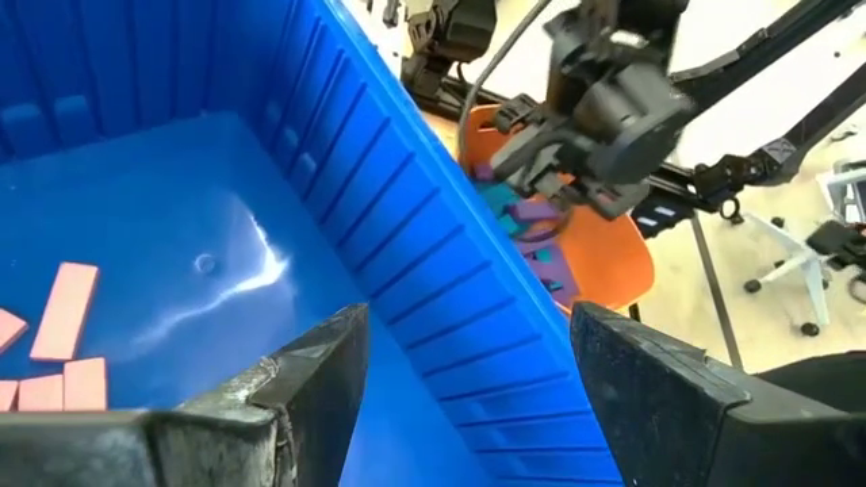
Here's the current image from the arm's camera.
Is the pink blocks still farther away than 20 in along the line the tool tip is pointing? Return a boolean.
Answer:
False
Up or down in the image to point at the pink blocks?
Answer:
Down
To grab the pink blocks, do I steer left or right?
Answer:
Left
